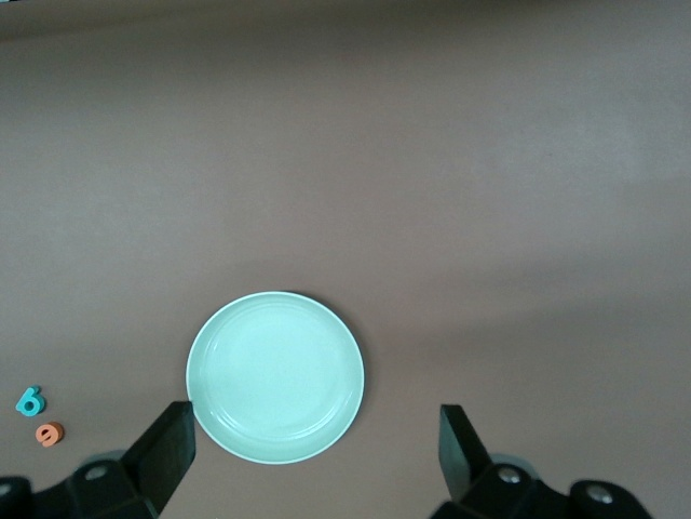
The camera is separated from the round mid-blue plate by 488 millimetres.
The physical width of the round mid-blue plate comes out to 198 millimetres.
